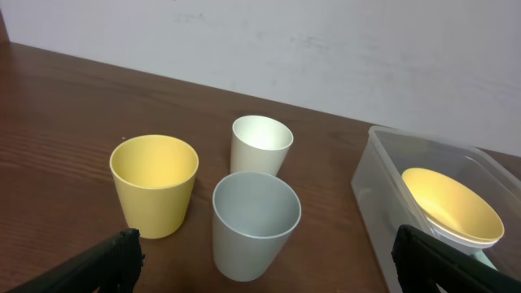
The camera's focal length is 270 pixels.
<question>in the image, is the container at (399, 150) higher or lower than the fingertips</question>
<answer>higher</answer>
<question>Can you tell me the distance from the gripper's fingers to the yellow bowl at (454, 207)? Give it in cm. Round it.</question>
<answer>37 centimeters</answer>
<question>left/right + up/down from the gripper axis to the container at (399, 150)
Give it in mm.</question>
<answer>right: 197 millimeters, down: 99 millimeters</answer>
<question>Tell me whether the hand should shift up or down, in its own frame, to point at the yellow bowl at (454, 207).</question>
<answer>down</answer>
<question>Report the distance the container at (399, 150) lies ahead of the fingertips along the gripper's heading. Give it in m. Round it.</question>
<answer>0.27 meters</answer>
